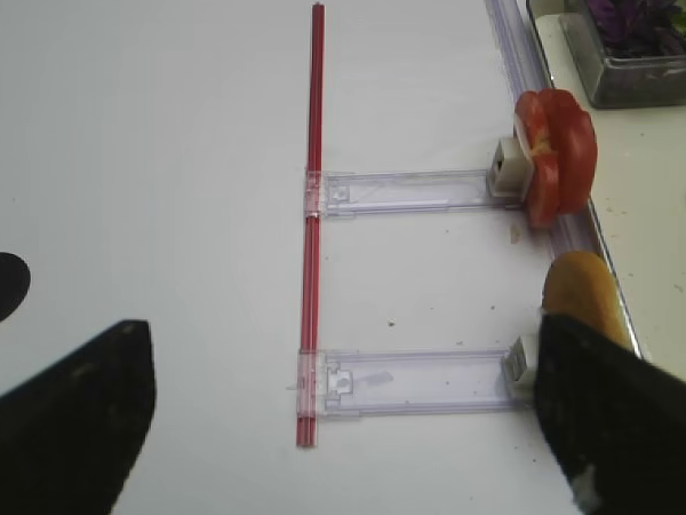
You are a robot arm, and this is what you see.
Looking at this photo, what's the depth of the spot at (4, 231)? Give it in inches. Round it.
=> 14in
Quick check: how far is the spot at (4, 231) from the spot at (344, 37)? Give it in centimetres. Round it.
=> 27cm
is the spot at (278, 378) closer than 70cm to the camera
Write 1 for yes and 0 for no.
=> 1
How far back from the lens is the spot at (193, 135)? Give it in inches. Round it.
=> 15in
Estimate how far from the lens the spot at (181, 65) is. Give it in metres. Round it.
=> 0.41m
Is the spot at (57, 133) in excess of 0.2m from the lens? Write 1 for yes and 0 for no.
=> 1
